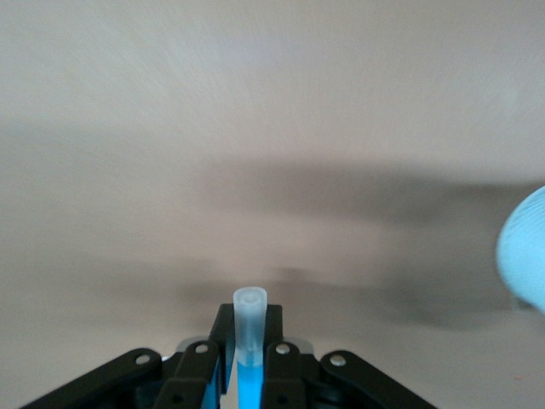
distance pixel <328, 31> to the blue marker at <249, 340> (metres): 0.154
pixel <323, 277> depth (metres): 0.198
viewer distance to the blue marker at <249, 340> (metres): 0.146
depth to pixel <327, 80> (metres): 0.171
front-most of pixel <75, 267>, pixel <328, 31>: pixel <328, 31>
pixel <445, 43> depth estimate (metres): 0.165
